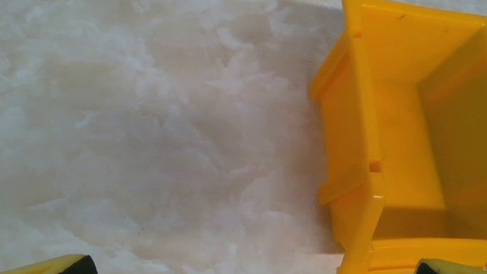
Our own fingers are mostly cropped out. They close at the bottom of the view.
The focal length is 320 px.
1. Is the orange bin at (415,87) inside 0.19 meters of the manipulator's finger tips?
Nope.
